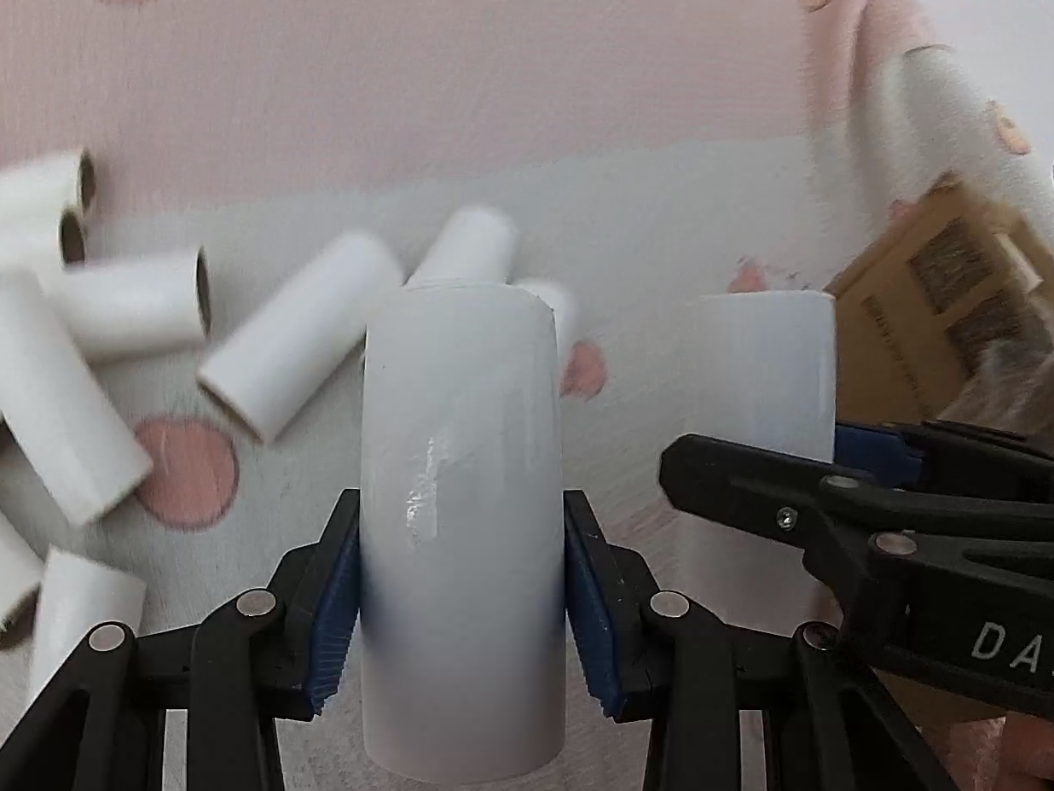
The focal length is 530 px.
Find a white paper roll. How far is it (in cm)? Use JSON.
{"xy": [464, 629], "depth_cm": 8.8}
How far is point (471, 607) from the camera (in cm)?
8.9
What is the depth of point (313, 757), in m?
0.187
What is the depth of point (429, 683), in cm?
8.6
